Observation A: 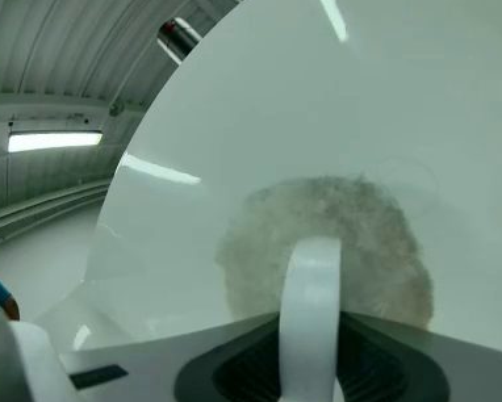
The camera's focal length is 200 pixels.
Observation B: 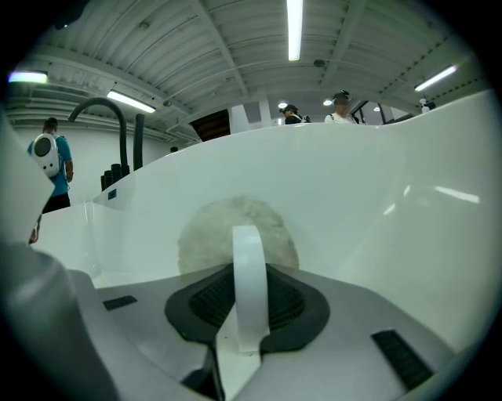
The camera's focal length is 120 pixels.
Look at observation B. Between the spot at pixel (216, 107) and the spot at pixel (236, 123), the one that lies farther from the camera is the spot at pixel (236, 123).
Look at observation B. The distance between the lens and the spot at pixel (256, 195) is 0.126 m.
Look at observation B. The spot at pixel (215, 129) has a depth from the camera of 3.260 m.
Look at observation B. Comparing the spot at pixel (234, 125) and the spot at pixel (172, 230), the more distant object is the spot at pixel (234, 125).
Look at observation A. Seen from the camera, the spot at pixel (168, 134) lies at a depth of 0.207 m.
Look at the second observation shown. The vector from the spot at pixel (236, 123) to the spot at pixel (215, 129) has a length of 0.781 m.
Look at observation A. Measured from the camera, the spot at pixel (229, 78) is 0.168 m away.
